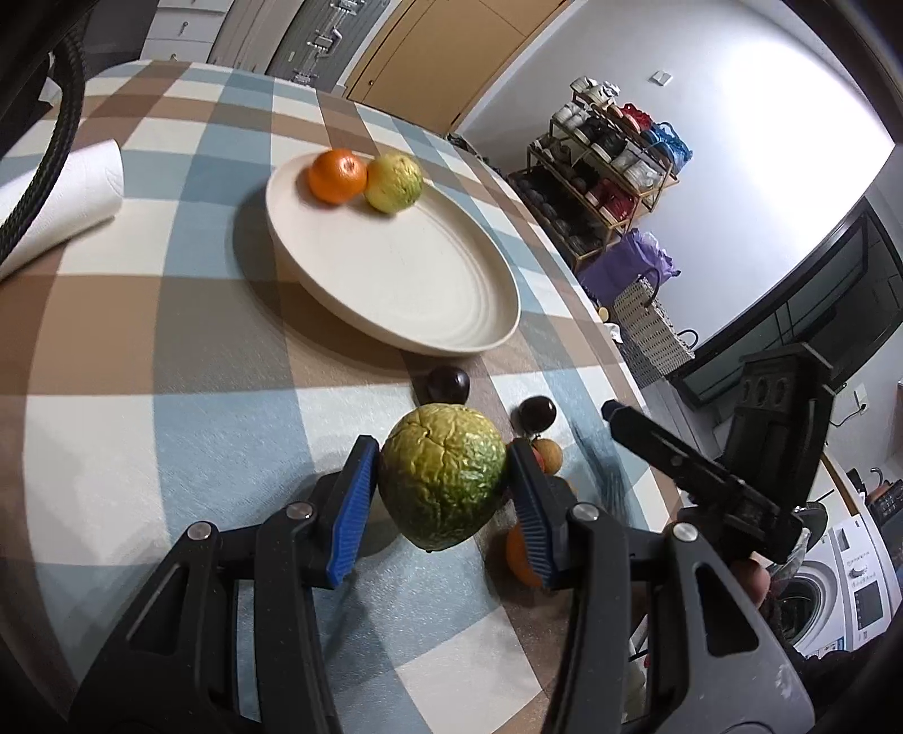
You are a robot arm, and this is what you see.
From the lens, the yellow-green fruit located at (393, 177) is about 28.0 centimetres away.
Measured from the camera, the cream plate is 29.4 centimetres away.
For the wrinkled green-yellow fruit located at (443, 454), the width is 4.0 centimetres.
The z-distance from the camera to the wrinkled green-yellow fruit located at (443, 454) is 10.5 centimetres.
